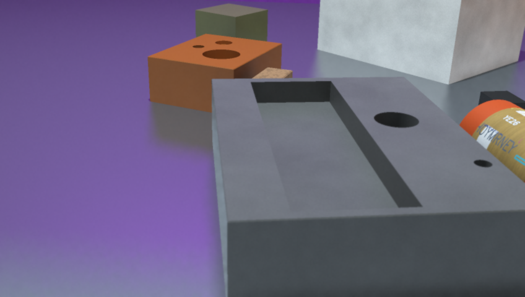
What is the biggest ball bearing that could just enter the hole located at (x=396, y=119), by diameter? Approximately 0.024 m.
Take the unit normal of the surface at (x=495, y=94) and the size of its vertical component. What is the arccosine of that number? Approximately 0°.
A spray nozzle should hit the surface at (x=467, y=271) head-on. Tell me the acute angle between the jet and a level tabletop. Approximately 0°.
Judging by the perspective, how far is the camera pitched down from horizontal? Approximately 23°.
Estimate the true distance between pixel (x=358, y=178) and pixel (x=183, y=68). Approximately 0.209 m.
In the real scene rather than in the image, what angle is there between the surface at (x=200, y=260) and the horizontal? Approximately 0°.
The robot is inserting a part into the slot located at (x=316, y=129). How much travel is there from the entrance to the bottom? Approximately 0.014 m.
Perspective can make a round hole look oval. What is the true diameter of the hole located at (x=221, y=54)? Approximately 0.030 m.
